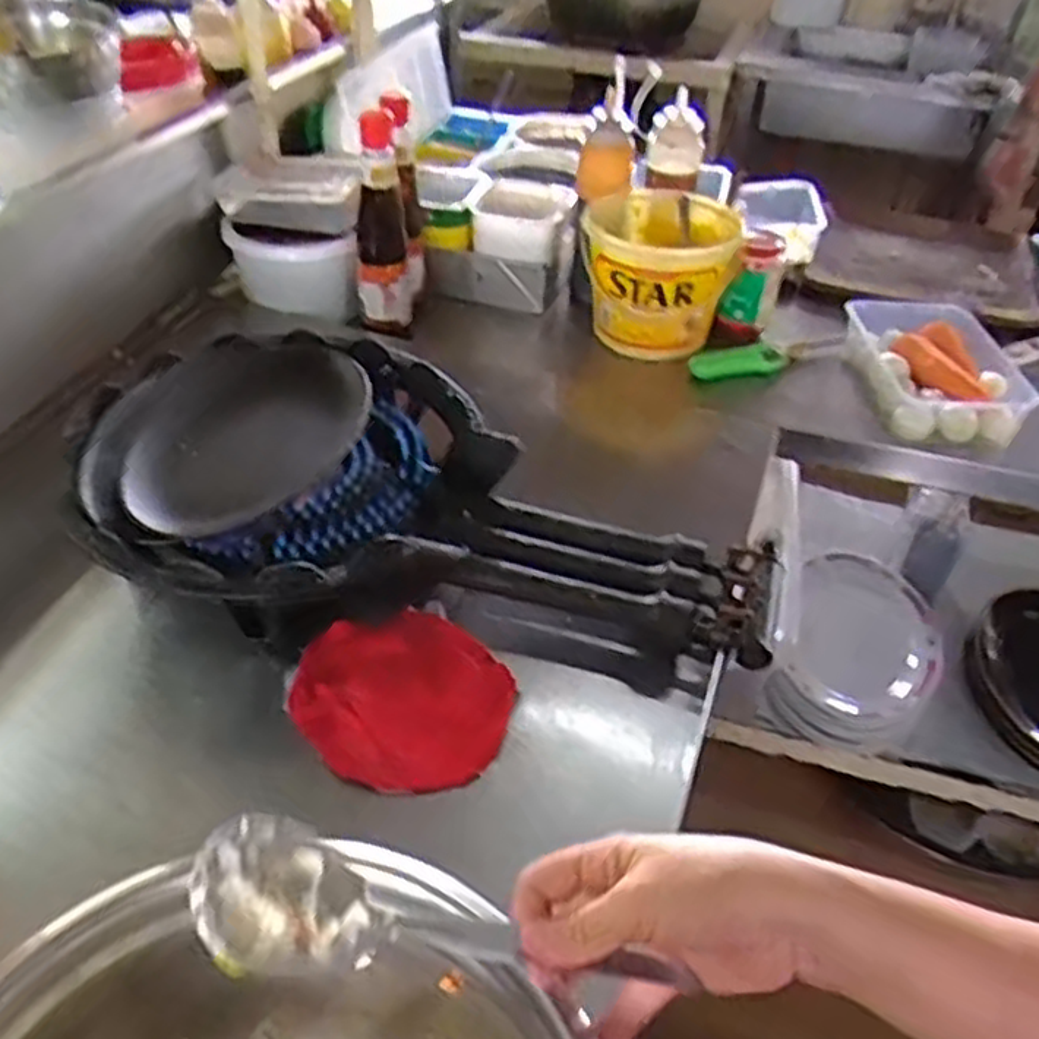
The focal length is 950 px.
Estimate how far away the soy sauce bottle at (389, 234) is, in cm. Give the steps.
Opposite edges: (385, 108), (385, 333)
True size ≈ 25.4 cm
Apparent size = 333 - 108 = 225 px
Depth = focal length × true size / apparent size = 950 × 25.4 / 225 = 107.2 cm
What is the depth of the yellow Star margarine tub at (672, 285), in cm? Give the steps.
Opposite edges: (660, 189), (660, 361)
True size ≈ 20.7 cm
Apparent size = 361 - 189 = 172 px
Depth = focal length × true size / apparent size = 950 × 20.7 / 172 = 114.3 cm
